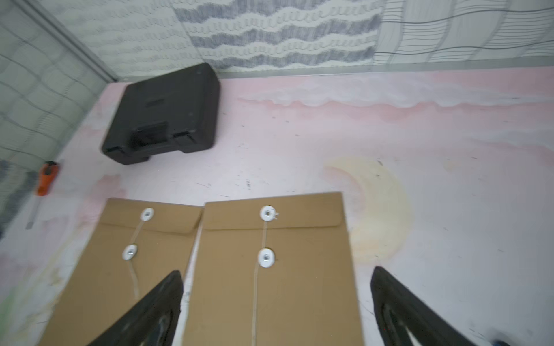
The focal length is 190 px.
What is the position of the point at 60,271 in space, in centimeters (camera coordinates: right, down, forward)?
(-41.1, 18.4, 37.3)

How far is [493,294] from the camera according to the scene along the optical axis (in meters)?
0.219

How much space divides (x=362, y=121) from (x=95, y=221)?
56.5 cm

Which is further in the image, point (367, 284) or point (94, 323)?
point (94, 323)

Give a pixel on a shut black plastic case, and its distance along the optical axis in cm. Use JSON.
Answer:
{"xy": [161, 116], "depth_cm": 39.1}

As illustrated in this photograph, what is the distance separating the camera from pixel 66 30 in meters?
0.534

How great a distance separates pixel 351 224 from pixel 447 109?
0.804 feet

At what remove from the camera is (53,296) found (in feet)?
1.160

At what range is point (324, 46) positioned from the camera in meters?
0.404

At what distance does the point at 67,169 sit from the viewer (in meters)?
0.502

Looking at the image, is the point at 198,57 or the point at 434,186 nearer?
the point at 434,186

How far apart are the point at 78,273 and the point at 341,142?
1.753ft

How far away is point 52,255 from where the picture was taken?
1.291 ft

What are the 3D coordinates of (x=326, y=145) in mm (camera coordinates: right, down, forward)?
(94, -40, 349)

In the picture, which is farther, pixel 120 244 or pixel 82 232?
pixel 82 232

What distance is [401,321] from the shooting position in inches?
2.98

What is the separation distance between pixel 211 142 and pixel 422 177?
0.372 m

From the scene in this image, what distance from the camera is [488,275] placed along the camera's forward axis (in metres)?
0.227
